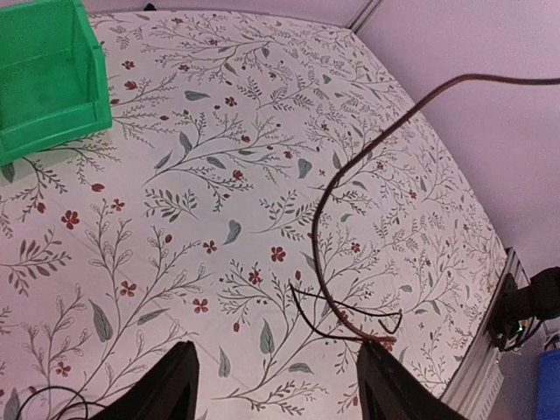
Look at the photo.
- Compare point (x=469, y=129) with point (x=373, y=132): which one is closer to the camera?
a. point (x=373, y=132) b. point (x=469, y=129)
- a
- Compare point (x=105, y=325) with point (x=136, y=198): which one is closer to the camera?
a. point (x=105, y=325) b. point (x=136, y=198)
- a
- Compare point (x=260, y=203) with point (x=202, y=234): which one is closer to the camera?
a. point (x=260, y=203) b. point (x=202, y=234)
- b
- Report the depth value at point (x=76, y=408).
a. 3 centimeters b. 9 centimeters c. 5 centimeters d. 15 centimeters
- d
